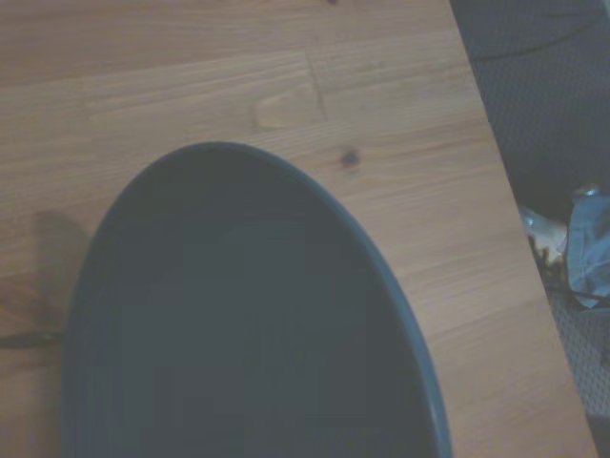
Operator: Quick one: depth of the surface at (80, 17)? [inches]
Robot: Estimated at 12.3 inches.
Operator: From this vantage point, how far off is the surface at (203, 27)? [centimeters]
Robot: It's roughly 33.4 centimeters from the lens.
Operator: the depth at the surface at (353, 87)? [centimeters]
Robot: 35.9 centimeters or so.
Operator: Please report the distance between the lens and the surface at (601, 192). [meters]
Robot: Around 1.160 meters.
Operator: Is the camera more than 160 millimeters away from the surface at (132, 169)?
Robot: Yes.
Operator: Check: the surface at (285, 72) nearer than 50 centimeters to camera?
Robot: Yes.
